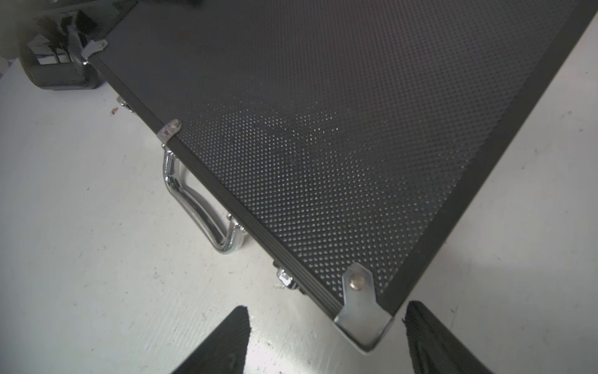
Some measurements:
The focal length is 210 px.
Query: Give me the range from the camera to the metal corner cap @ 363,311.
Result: ~8.1 cm
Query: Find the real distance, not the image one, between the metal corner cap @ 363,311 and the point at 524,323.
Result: ~10.1 cm
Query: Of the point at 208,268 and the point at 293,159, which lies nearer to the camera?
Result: The point at 293,159
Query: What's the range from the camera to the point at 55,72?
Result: ~26.0 cm
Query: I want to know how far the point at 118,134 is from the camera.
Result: ~23.4 cm
